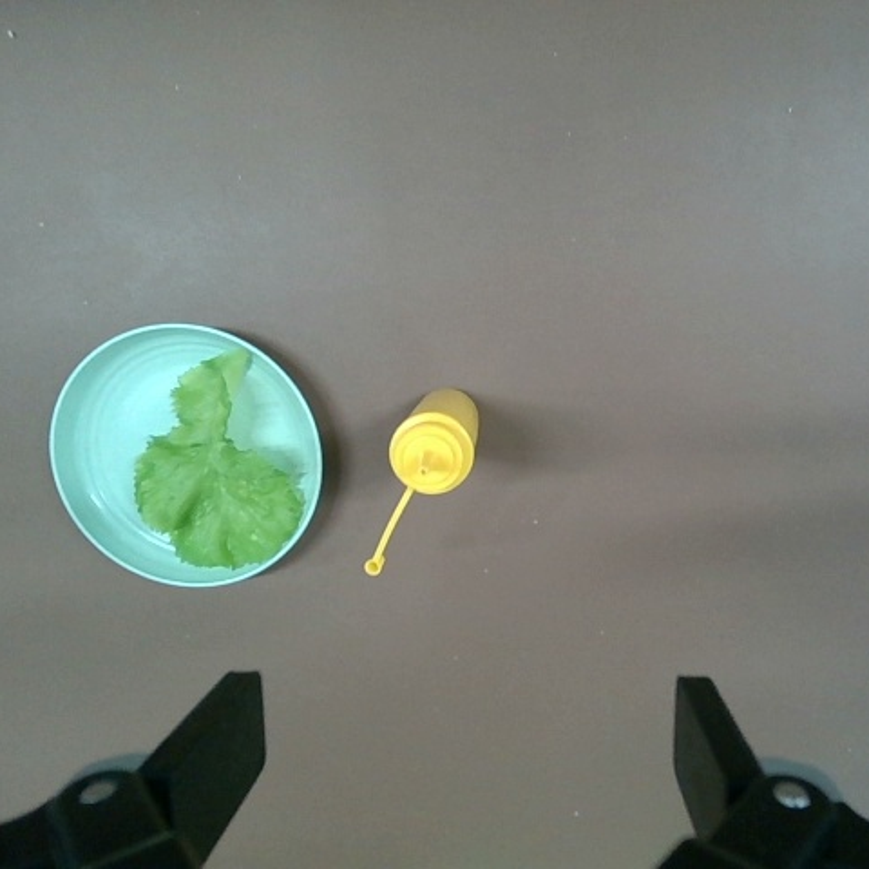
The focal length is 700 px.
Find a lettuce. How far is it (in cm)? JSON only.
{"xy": [225, 506], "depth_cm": 52.9}
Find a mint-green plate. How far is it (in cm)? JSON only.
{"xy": [113, 402], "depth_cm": 52.1}
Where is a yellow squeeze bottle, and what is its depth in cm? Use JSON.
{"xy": [431, 448], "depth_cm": 38.9}
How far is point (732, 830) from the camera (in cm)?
9.7
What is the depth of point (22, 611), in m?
0.562
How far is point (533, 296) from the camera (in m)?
0.519
